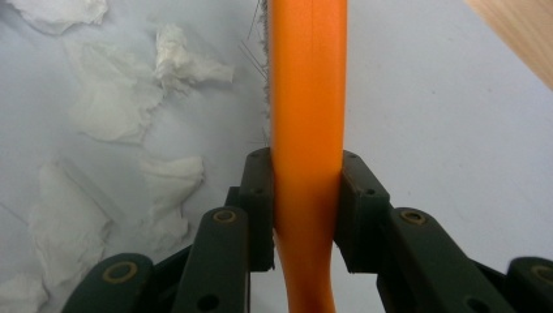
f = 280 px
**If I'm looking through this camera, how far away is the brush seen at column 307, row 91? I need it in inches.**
3.2 inches

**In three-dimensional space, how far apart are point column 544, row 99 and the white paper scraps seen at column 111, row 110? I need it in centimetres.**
30.6 centimetres

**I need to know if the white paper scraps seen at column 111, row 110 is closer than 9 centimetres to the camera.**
no

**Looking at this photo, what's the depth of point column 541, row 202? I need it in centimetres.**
21.4 centimetres

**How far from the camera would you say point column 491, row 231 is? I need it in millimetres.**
204 millimetres

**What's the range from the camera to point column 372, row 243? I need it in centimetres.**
7.7 centimetres

